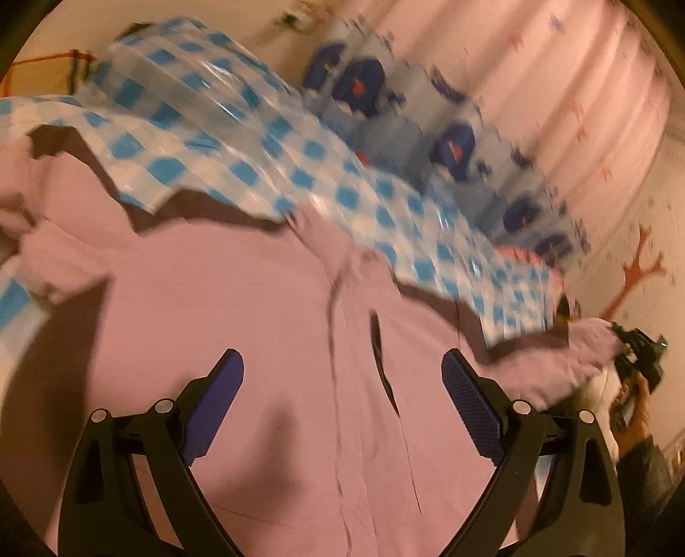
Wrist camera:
What's the camera's distance to the checked sheet at pixel x=240, y=142? (in cm) Just the number.

44.3

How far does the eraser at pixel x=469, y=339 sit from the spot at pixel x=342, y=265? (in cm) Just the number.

eraser not visible

